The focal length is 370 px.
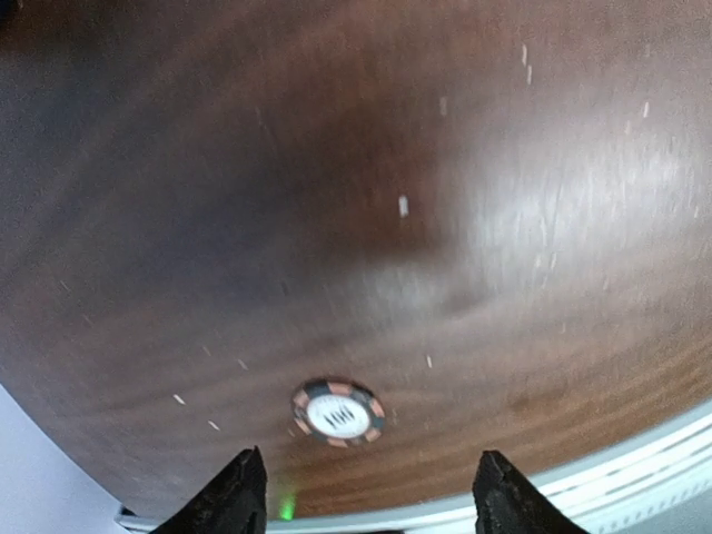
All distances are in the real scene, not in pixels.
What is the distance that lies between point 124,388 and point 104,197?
0.11m

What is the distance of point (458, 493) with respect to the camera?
0.613 ft

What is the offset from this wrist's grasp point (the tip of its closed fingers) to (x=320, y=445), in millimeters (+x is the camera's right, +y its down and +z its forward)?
(-23, 30, 79)

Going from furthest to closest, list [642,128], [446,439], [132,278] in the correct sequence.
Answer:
[446,439] → [132,278] → [642,128]

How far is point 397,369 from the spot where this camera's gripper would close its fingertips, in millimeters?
55

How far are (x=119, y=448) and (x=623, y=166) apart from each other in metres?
0.32

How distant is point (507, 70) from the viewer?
0.09 m

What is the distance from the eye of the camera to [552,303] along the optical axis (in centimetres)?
12.5

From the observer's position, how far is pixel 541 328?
0.13 meters

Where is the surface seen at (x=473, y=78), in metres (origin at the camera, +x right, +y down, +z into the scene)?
(0.031, -0.057, 0.094)

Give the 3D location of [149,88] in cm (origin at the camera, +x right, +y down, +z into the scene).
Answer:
(-7.2, -6.3, 9.9)

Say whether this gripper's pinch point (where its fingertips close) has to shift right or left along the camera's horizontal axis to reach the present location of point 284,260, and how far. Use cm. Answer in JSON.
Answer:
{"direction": "left", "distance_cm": 2.9}

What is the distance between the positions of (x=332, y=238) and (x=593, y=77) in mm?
99

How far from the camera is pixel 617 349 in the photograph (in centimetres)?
13.3

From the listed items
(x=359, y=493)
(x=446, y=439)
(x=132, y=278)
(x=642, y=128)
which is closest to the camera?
(x=642, y=128)

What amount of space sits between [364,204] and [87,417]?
0.765 ft

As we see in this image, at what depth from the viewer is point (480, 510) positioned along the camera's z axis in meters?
0.09

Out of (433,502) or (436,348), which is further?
(433,502)

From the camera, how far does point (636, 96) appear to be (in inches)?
3.48

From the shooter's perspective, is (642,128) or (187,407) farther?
(187,407)

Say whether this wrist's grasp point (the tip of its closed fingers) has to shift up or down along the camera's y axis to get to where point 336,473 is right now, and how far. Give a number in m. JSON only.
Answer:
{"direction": "down", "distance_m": 0.052}

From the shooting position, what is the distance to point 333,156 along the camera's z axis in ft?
0.35

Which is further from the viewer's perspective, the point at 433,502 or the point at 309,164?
the point at 433,502

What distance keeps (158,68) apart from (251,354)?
114 mm

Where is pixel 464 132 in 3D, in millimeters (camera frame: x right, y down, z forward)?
(29, -42, 102)

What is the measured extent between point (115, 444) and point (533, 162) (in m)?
0.29

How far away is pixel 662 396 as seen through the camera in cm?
14.6
